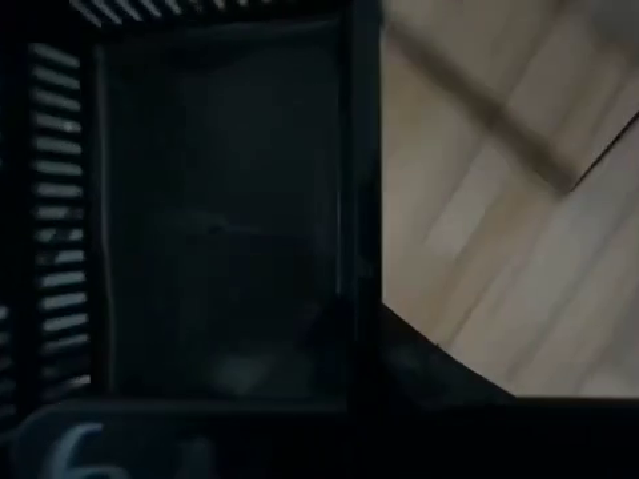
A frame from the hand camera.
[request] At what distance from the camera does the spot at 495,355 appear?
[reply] 26.2 cm
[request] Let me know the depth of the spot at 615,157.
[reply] 26.4 cm
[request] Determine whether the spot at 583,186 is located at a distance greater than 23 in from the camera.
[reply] no
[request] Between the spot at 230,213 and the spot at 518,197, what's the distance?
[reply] 18.7 cm
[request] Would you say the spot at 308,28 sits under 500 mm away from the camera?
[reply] yes
